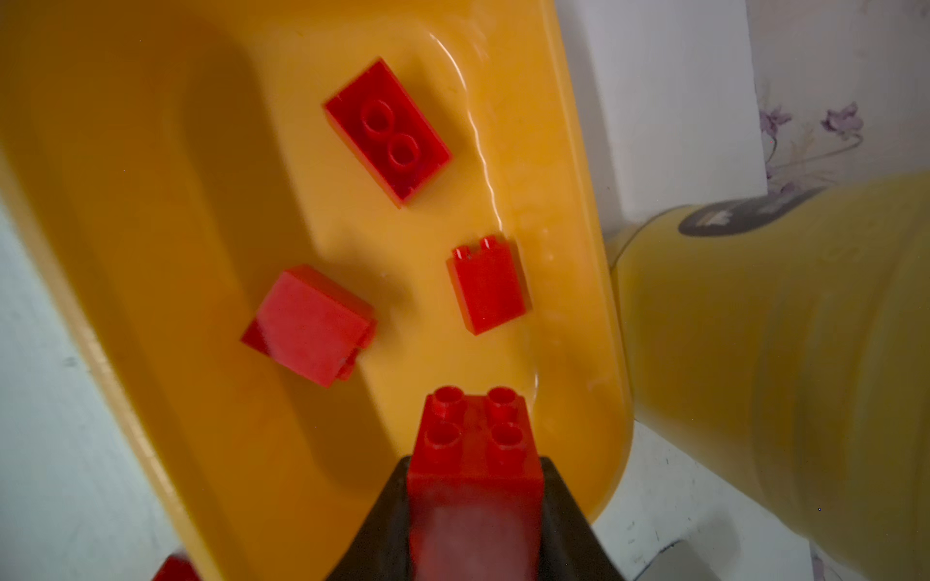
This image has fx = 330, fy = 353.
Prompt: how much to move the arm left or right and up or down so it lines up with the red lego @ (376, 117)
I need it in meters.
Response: Left 0.039 metres, up 0.085 metres.

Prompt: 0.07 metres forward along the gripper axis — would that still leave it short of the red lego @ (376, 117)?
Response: Yes.

